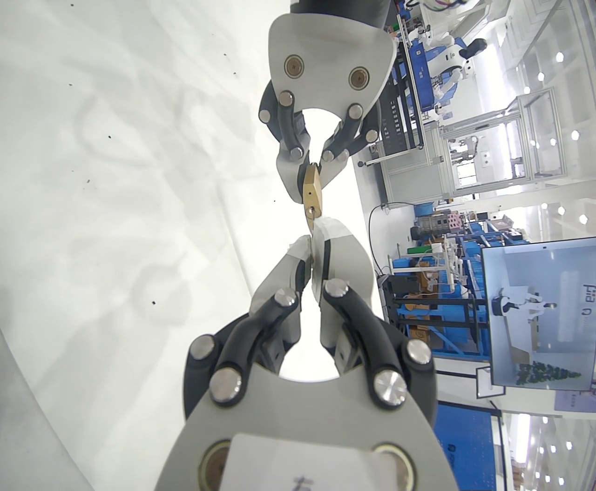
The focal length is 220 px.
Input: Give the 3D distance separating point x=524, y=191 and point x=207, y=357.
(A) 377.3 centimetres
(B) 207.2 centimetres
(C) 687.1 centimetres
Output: C
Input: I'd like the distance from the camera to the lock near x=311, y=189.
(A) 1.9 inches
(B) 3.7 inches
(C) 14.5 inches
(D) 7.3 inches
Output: D
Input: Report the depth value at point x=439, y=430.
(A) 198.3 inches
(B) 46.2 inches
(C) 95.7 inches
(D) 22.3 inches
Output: C
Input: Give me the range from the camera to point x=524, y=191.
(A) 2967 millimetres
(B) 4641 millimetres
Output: B
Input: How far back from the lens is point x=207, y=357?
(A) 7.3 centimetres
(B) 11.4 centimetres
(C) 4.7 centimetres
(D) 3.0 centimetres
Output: A
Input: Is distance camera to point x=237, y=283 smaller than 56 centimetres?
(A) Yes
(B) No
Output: A
